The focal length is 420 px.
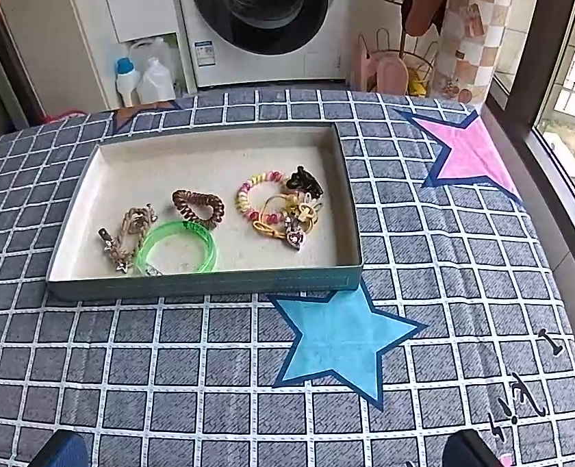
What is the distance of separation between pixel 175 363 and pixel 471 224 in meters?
0.332

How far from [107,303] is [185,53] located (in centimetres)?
138.4

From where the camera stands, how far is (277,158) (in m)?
0.492

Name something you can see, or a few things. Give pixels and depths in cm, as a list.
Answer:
- checked tablecloth [207,395]: 31.3 cm
- tray [207,284]: 36.0 cm

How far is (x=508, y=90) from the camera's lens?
1.300 m

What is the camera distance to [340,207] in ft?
1.430

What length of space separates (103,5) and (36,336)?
138.6cm

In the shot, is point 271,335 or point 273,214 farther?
point 273,214

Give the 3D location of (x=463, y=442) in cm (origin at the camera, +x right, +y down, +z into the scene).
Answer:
(4.6, 5.1, 9.2)

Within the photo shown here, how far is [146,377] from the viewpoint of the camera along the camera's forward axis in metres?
0.324

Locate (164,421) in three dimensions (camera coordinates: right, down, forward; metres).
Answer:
(-0.097, 0.146, 0.299)

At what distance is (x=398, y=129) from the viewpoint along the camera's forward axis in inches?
21.01

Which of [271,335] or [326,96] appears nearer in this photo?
[271,335]

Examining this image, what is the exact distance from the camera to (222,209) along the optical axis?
16.59 inches

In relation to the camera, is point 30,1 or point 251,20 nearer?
point 30,1

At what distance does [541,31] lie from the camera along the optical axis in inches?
38.37

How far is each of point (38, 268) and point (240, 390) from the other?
268 millimetres

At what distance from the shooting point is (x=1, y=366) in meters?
0.328
